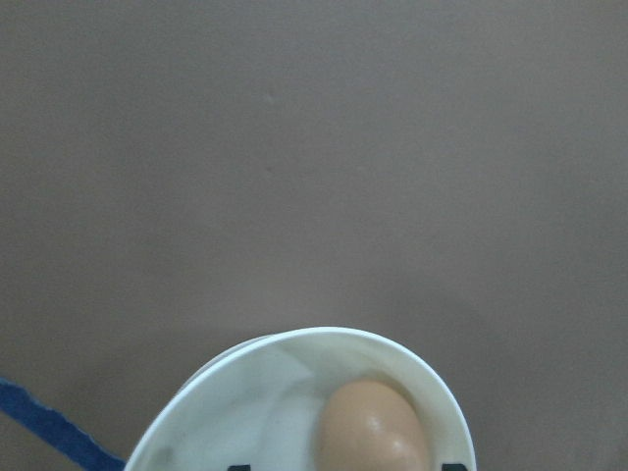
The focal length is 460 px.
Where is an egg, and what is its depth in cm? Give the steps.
Pixel: (369, 427)
Edge pixels: (318, 424), (420, 424)
Size in the image = 420 − 318 = 102 px
Real size ≈ 3.8 cm
Distance from the camera = focal length × real size / size in the image = 460 × 3.8 / 102 = 17.1 cm
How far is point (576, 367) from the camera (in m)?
0.241
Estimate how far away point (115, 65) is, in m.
0.166
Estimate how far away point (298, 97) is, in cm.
18.9
